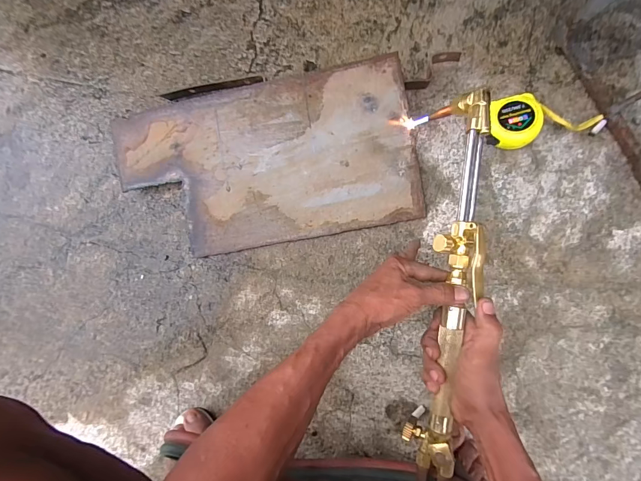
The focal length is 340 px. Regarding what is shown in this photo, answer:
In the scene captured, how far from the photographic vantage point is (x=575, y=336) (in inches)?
18.92

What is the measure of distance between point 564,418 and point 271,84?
0.65 metres

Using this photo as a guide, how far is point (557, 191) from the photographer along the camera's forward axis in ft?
1.67

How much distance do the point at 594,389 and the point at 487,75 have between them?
483mm

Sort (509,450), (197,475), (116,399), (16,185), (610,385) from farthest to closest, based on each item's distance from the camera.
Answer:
(16,185), (116,399), (610,385), (509,450), (197,475)

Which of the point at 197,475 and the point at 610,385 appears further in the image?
the point at 610,385

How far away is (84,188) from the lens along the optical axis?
625 millimetres

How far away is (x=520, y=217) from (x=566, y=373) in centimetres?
22.7

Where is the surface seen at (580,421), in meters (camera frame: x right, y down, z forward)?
(0.352, 0.244, 0.463)

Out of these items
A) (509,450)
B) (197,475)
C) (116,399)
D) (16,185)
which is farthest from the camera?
(16,185)

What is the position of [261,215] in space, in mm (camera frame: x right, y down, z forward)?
(-97, -41, 560)

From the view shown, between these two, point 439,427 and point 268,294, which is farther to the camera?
point 268,294

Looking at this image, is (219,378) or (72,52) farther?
(72,52)

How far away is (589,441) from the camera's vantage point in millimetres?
458

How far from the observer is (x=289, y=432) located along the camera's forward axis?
312 mm

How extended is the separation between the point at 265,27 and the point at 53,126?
0.44m

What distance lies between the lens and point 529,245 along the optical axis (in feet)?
1.66

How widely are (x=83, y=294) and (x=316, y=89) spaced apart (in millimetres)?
532

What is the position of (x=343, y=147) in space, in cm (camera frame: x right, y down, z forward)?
(3.6, -14.6, 53.9)

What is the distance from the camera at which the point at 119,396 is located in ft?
1.86

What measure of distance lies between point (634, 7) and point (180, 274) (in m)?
0.82

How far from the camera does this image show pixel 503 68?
541 mm

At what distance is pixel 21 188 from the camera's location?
64.2cm
